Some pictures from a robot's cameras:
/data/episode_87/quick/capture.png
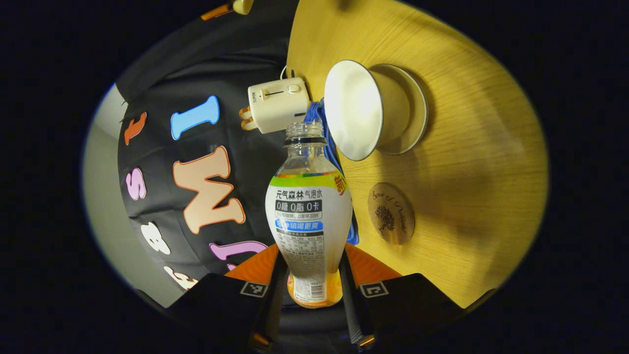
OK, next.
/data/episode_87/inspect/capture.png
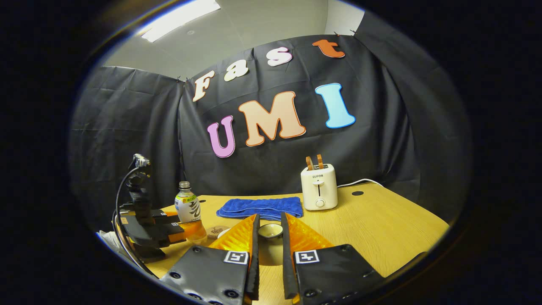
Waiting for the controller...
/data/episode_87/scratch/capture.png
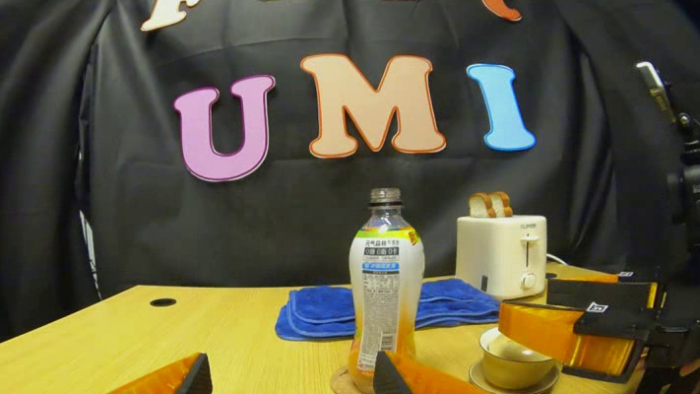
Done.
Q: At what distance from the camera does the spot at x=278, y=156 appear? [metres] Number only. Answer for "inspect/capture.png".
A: 0.811
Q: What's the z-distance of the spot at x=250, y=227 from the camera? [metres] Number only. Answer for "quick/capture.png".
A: 0.609
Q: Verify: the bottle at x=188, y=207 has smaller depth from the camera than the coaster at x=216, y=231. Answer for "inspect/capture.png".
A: Yep
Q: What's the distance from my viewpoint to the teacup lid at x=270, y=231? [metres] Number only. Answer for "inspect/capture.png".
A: 0.111
